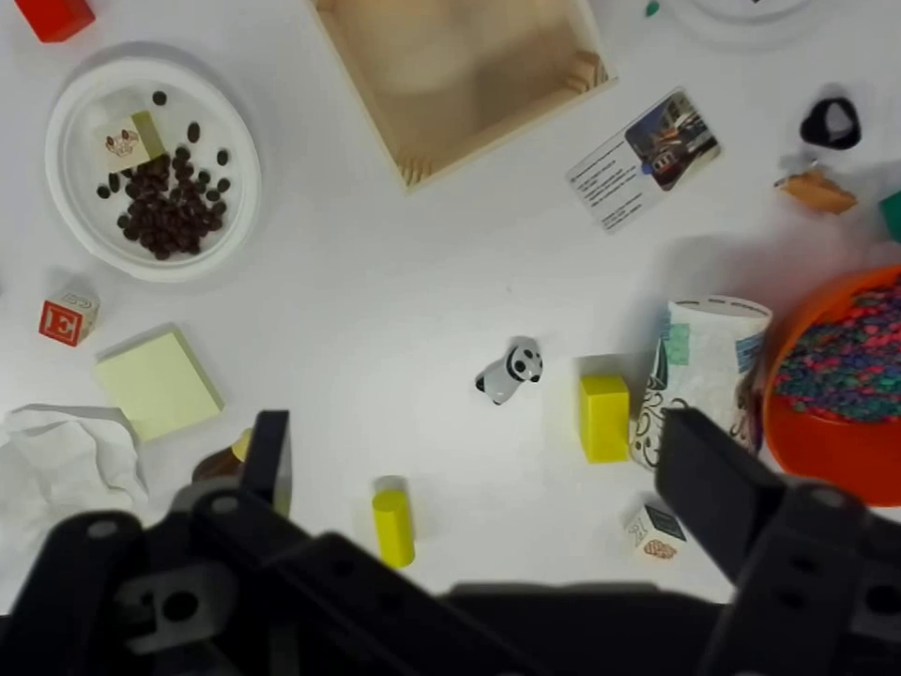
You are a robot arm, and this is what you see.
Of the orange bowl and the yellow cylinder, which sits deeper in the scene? The yellow cylinder
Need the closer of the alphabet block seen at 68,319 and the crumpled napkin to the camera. The alphabet block
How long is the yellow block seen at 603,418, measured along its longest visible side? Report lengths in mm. 65 mm
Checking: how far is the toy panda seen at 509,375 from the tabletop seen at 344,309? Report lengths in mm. 135 mm
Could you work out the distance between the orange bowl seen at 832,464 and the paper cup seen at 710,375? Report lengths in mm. 125 mm
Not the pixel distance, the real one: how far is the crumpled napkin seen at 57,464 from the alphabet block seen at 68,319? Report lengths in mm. 161 mm
